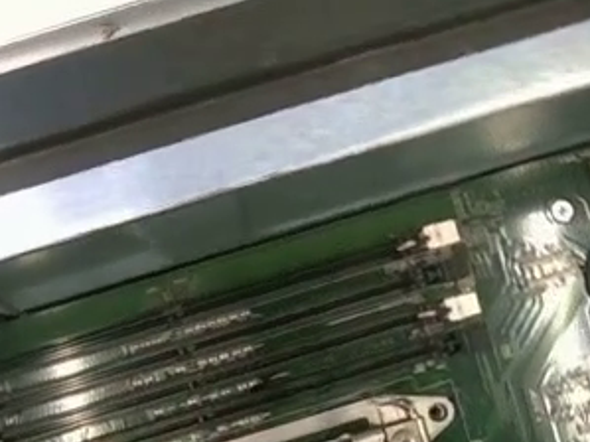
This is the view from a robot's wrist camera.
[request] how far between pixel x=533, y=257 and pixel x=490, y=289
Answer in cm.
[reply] 1.6 cm
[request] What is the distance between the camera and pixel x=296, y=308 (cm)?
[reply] 22.8 cm
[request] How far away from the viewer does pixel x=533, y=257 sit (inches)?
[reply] 9.2 in
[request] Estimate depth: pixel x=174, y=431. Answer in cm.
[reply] 22.2 cm
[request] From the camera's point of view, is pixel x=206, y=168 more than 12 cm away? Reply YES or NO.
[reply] NO
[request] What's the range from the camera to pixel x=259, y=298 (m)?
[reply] 0.228 m
